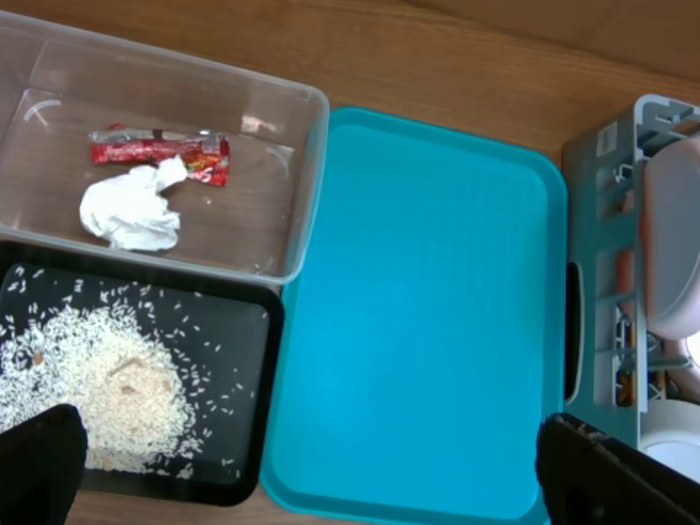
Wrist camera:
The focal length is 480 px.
Query: Find: distance between gripper tips and the red wrapper seen at (203, 150).
Result: around 0.416m
Query: find the forward offset of the teal tray seen at (420, 369) from the fingertips along the approach axis
Result: around 0.315m
Query: How far laterally do the gripper fingers have to travel to be aligned with the teal tray seen at (420, 369)?
Result: right by 0.108m
